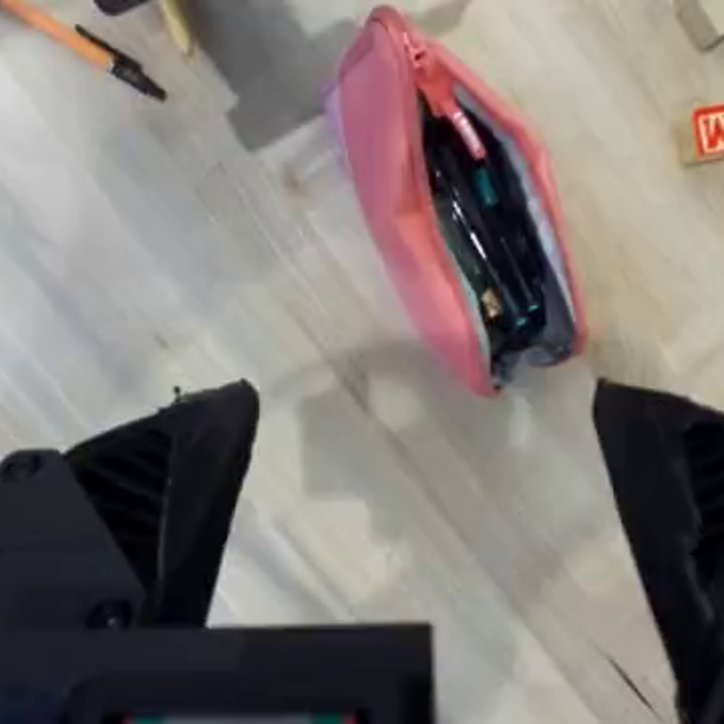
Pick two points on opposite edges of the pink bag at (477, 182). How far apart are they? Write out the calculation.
True span ≈ 11.1 cm
Edges: (371, 228), (545, 154)
Apparent span = sqrt((545 - 371)^2 + (228 - 154)^2) = 189 px
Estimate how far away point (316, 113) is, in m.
0.47
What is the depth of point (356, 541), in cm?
48.4
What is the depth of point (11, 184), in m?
0.45
